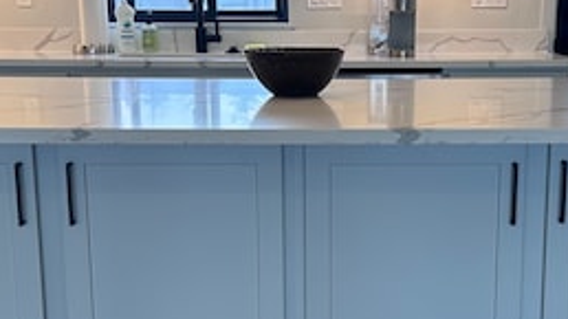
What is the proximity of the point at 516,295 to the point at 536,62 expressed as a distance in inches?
85.8

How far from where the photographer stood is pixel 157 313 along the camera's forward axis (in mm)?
2090

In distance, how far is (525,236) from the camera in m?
2.03

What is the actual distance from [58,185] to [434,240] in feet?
2.67

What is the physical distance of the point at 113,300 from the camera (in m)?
2.09

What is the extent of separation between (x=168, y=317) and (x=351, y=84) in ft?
3.10

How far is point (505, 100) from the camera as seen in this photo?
7.59 feet

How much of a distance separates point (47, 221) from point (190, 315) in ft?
1.21

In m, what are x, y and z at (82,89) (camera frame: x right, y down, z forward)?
(-0.54, -0.19, 2.62)

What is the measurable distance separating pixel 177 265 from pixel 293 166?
1.10ft

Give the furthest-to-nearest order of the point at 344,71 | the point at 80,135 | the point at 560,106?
the point at 344,71, the point at 560,106, the point at 80,135

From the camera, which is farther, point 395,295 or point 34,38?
point 34,38

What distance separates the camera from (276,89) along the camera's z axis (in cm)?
241

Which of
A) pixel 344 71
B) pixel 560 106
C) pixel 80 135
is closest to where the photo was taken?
pixel 80 135

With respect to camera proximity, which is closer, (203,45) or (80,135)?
(80,135)

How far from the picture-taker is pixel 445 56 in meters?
4.46

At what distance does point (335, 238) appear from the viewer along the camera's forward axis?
2.04 metres

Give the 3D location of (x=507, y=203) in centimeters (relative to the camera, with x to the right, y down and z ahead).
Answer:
(48, 9, 201)

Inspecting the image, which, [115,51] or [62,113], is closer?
[62,113]

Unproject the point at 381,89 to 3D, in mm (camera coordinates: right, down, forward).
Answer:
(269, -191, 2601)

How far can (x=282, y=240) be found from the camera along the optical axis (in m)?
2.04

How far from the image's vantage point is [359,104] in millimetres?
2212

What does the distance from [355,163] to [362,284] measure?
10.6 inches
